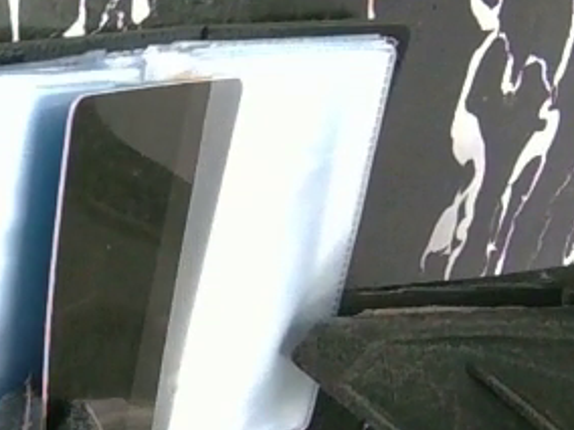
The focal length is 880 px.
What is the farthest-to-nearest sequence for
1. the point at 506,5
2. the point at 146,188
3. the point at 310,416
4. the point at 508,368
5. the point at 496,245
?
the point at 496,245
the point at 506,5
the point at 310,416
the point at 508,368
the point at 146,188

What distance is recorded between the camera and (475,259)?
29.1 cm

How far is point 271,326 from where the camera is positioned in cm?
19.7

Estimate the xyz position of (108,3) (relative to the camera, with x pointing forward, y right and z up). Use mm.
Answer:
(145, -29, 35)

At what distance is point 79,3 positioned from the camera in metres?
0.140

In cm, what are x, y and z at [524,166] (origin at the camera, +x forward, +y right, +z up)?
(29.4, 6.9, 1.4)

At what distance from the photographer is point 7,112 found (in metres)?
0.127

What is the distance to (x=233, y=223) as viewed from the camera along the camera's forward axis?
175 mm

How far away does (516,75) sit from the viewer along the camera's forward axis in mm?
268

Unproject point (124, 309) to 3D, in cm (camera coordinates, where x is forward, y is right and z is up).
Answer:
(15.7, -2.9, -1.7)

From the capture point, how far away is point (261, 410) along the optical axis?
207 mm

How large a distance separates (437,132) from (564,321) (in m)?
0.074

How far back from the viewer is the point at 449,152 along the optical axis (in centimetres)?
25.4

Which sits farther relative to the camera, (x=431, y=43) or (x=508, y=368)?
(x=431, y=43)

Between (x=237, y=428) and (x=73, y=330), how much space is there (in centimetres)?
6.7

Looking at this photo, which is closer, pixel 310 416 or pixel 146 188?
pixel 146 188

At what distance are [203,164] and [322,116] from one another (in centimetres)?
3.4

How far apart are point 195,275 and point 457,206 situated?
4.64 inches

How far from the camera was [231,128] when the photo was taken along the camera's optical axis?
0.164m

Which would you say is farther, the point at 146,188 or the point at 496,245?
the point at 496,245

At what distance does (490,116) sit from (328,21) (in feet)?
0.281

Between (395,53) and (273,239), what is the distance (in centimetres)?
5.7

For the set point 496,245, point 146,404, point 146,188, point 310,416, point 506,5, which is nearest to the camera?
point 146,188
